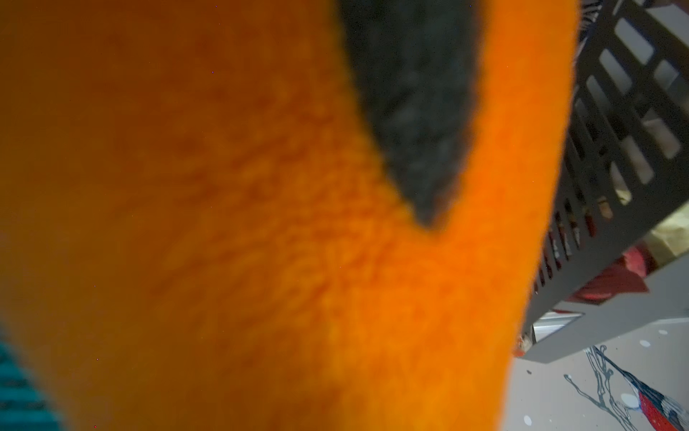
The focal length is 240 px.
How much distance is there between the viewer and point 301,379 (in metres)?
0.062

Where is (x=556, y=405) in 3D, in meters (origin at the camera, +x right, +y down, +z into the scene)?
(0.440, 0.373, 0.494)

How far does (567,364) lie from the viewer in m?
0.518

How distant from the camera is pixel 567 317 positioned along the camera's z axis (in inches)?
7.57

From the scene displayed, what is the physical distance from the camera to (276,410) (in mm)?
59

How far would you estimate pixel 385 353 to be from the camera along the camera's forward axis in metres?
0.065

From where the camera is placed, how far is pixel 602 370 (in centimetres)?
50.4

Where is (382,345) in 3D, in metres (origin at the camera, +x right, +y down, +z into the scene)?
(0.011, 0.033, 0.064)

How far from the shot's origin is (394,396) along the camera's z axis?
0.065 meters

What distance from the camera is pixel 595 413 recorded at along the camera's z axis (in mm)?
478

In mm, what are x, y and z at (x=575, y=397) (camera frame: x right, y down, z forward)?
(482, 357, 495)

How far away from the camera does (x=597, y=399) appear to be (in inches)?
19.16
